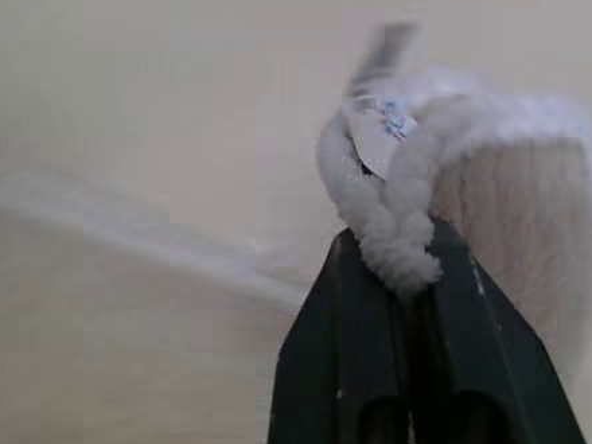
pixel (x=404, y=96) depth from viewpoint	11.0 cm
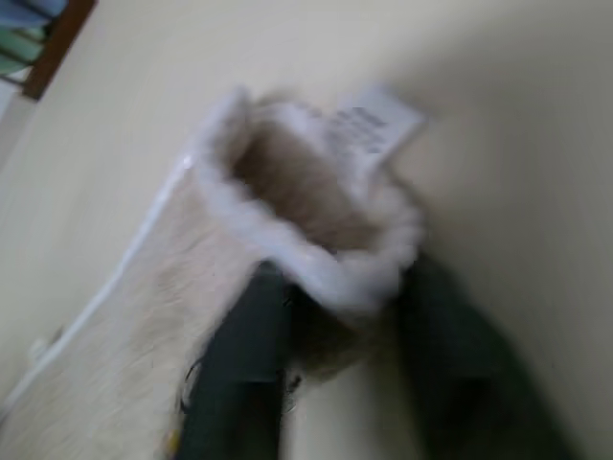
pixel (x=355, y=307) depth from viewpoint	7.1 cm
